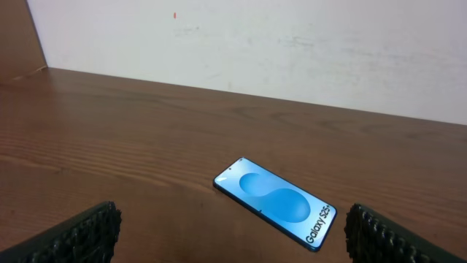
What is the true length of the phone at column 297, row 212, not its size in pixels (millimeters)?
I make the phone at column 297, row 212 about 156 mm.
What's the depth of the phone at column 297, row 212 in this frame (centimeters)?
Estimated at 29.6 cm.
